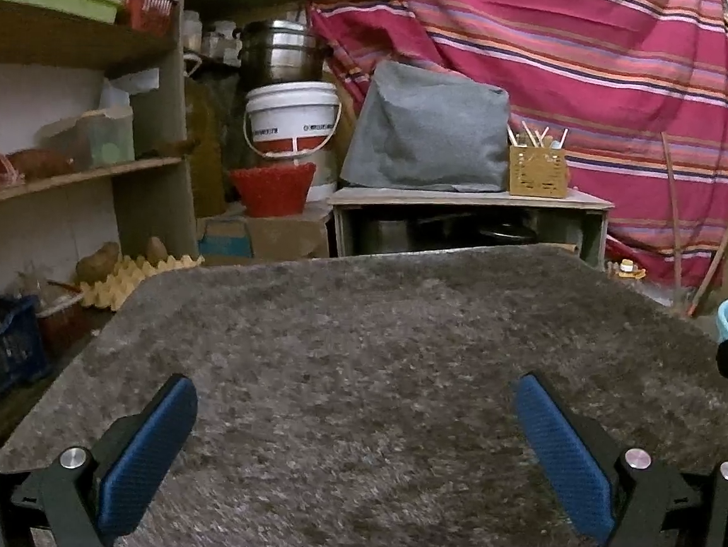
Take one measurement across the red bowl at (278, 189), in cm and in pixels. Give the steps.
True size ≈ 18.5 cm
Edge pixels: (239, 193), (309, 188)
Size in pixels = √((309 − 239)² + (193 − 188)²) = 70 px
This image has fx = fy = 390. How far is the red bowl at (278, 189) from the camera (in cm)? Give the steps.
Depth = focal length × true size / size in pixels = 390 × 18.5 / 70 = 103.1 cm
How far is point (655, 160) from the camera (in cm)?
116.0
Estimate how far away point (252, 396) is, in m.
0.312
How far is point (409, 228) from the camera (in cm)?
112.2
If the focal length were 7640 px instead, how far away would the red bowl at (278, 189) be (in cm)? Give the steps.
Depth = focal length × true size / size in pixels = 7640 × 18.5 / 70 = 2019.1 cm
